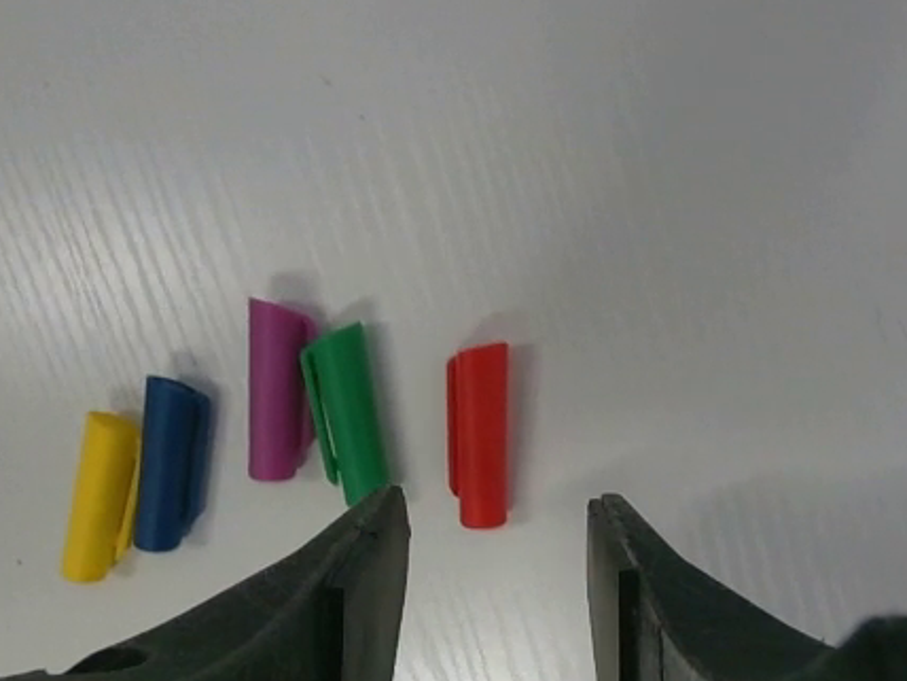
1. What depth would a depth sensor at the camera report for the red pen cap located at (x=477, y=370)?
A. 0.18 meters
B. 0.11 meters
A.
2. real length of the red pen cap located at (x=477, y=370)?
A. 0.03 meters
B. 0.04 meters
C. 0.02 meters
B.
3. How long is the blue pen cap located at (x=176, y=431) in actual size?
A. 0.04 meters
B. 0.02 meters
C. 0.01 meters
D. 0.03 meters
A.
